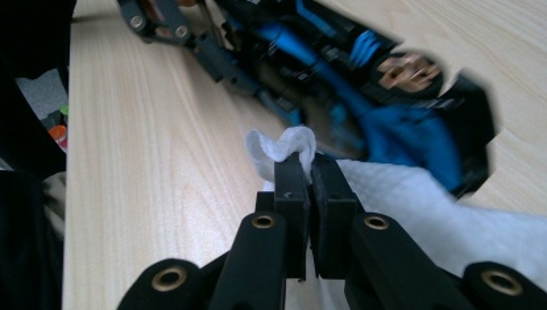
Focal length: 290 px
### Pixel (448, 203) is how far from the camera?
Maybe 94 millimetres.

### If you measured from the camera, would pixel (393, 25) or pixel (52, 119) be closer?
Looks like pixel (393, 25).

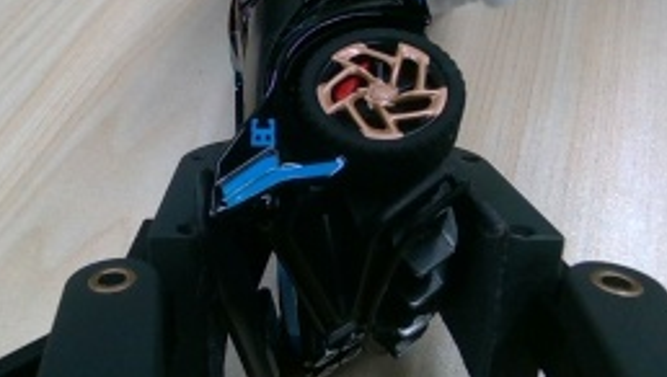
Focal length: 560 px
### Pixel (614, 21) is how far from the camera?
Maybe 170 millimetres.

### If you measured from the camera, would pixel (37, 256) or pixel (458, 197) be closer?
Looks like pixel (458, 197).

